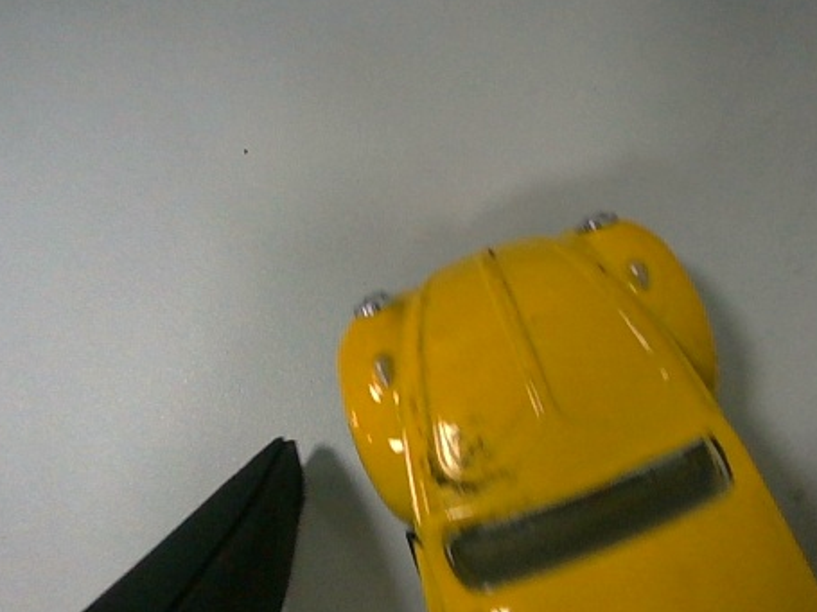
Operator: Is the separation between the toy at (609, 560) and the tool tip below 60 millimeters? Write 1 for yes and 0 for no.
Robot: 1
